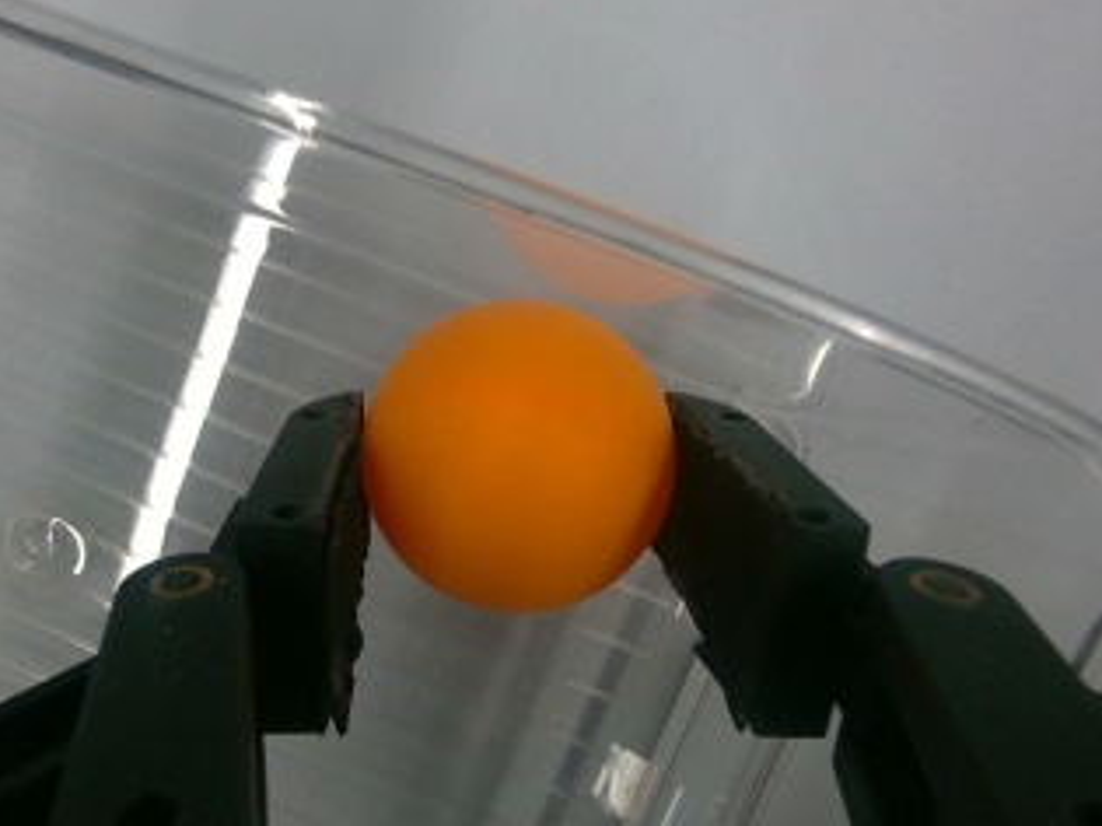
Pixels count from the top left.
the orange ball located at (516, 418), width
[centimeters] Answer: Close to 3.5cm.
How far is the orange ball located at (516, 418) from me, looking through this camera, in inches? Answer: The camera is 3.0in from the orange ball located at (516, 418).
